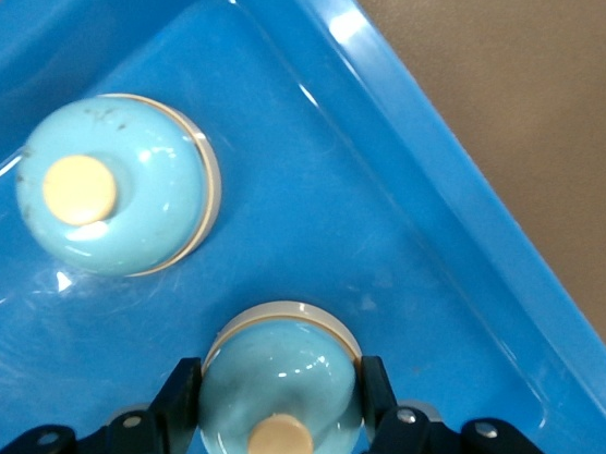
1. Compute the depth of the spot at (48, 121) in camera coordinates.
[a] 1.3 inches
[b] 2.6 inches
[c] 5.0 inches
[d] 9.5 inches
[c]
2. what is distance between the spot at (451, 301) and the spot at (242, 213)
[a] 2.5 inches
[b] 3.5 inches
[b]
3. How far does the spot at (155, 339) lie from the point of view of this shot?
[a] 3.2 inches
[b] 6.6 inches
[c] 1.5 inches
[b]
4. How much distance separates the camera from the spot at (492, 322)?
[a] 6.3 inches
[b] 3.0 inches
[a]
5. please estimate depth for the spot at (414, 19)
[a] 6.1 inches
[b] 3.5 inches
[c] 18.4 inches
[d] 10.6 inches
[a]
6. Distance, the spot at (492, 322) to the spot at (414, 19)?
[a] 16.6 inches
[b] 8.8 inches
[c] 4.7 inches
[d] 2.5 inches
[c]
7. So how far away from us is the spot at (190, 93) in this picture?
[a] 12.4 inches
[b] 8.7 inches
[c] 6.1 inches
[c]
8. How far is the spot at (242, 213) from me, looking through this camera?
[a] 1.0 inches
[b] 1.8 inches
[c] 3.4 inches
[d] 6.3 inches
[d]
